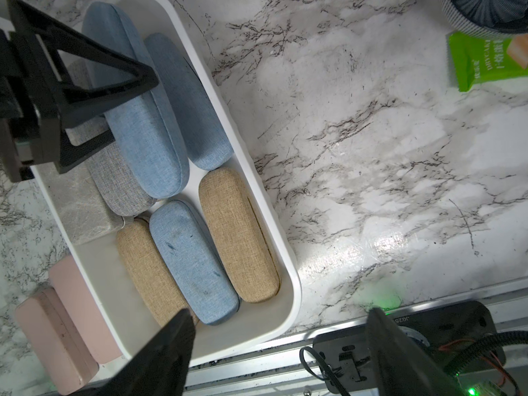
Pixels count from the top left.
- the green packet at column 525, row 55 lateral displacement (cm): right by 22.1
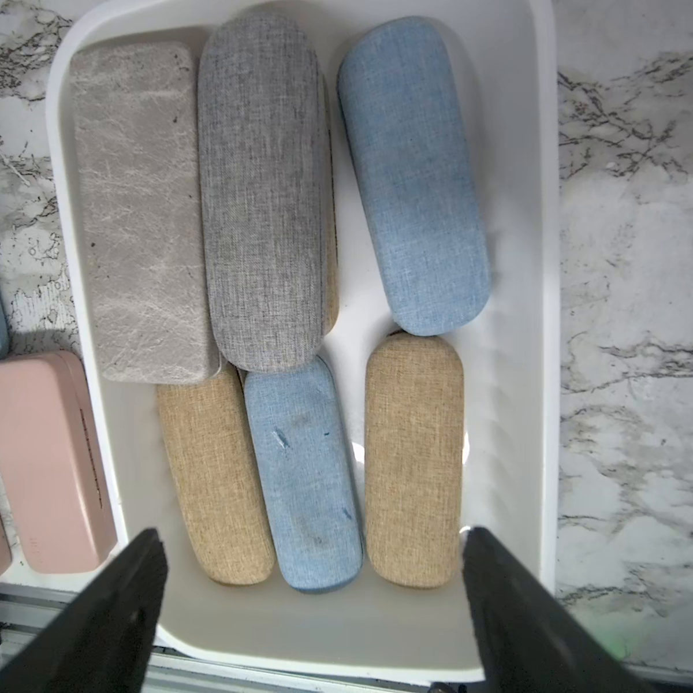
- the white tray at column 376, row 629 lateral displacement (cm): right by 3.7
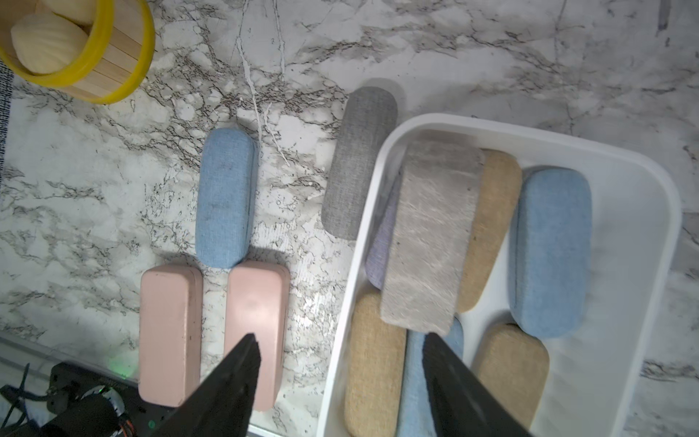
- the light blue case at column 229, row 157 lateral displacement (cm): left by 13.4
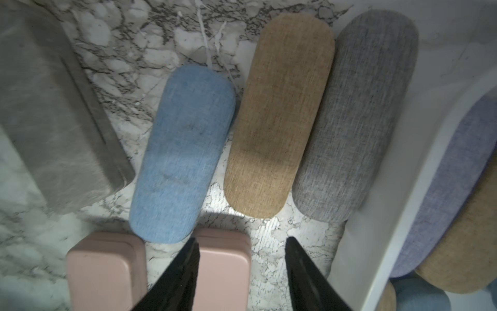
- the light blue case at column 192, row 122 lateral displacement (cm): left by 4.3
